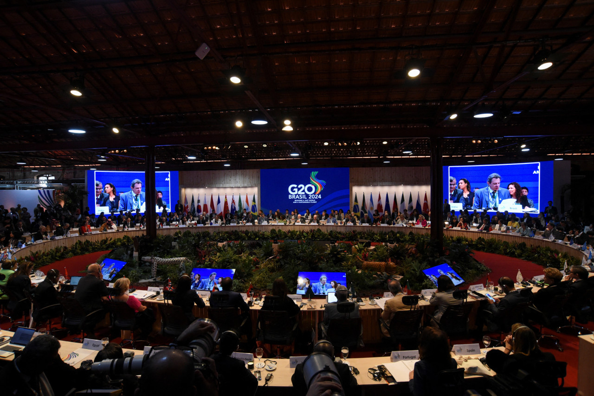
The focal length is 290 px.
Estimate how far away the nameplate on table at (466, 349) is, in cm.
313.1
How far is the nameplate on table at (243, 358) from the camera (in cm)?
301.6
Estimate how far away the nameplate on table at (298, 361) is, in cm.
291.2
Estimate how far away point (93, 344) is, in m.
3.309
